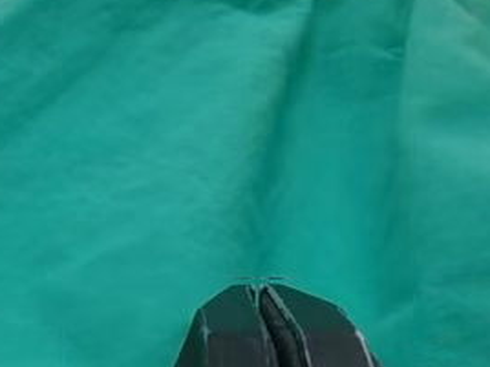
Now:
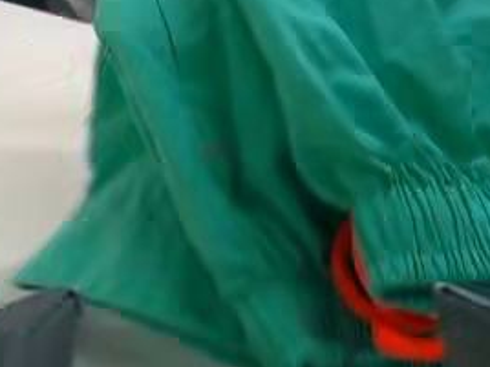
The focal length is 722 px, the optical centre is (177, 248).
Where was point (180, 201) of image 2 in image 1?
moved
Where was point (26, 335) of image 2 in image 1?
on the gripper
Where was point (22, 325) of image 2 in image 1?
on the gripper
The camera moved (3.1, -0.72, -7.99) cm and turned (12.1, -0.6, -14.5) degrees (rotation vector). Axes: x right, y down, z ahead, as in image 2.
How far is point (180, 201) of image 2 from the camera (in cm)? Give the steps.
In image 1: it moved, so can't triangulate
Depth ~ 19.6 cm
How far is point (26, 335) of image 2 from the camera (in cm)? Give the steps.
In image 1: it moves with the camera, so can't triangulate
Depth ~ 7.7 cm
